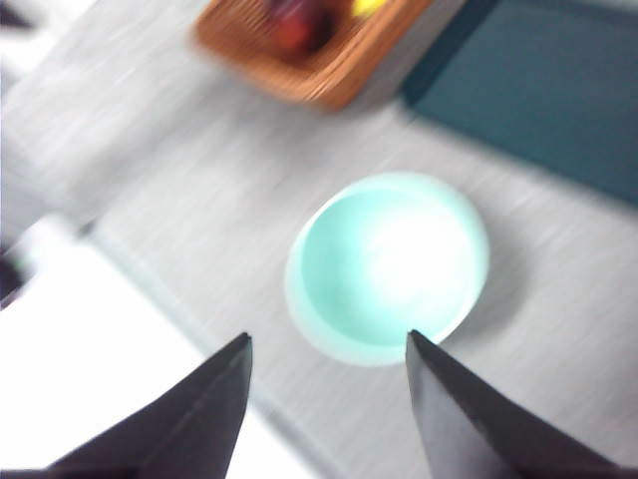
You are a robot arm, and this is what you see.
Regarding the picture, is the bowl near [389, 261] down or up from the red fruit near [302, 24]?
a) up
b) down
Answer: b
From the camera's view, does the bowl near [389, 261] sit to the right or to the left of the wicker basket near [231, 27]?
a) right
b) left
Answer: a
width of the bowl near [389, 261] more than 7.5 cm?
a) Yes
b) No
Answer: a
From the wicker basket near [231, 27], is the bowl near [389, 261] down or up in the frame?
a) up
b) down
Answer: b
